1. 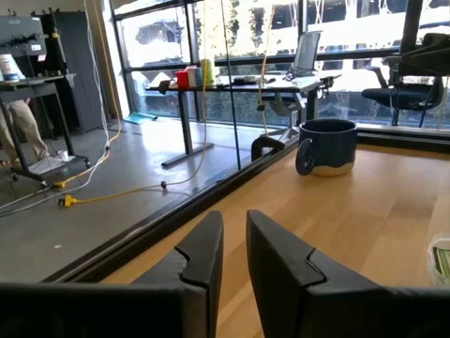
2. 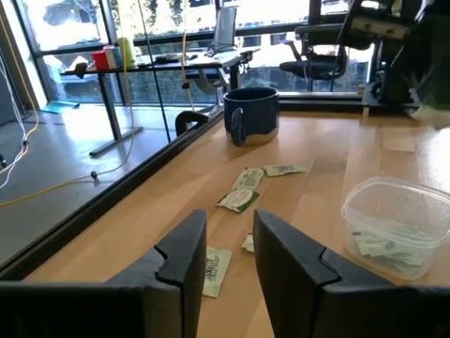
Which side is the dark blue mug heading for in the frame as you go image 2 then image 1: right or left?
Right
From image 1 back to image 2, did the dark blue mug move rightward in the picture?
No
